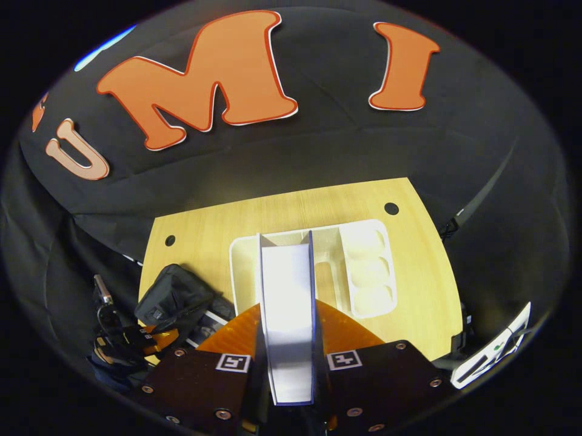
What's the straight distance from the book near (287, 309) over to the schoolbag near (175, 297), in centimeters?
50.1cm
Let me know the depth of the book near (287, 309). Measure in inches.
3.9in
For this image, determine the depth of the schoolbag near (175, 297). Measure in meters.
0.434m
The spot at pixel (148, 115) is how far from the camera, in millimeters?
256mm
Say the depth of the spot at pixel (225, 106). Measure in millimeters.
293mm
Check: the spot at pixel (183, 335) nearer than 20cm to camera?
Nope
